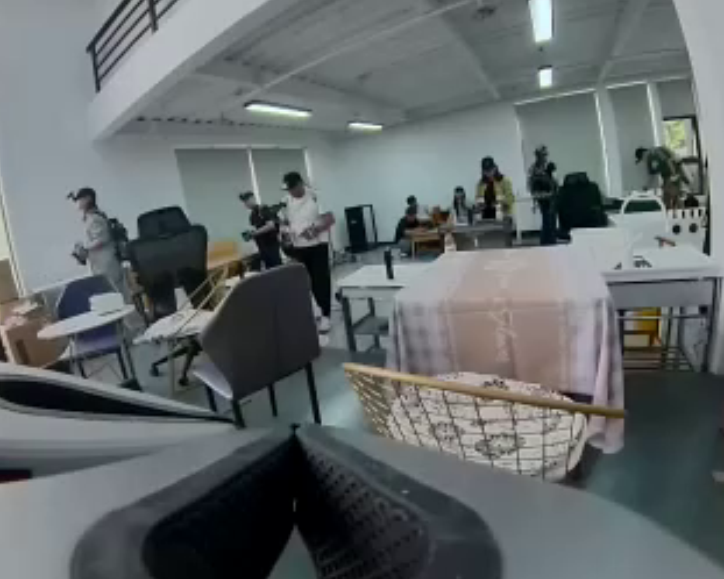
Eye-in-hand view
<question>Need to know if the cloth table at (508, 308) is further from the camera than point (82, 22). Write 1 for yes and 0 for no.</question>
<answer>0</answer>
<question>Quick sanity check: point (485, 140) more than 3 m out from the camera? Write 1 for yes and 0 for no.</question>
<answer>1</answer>
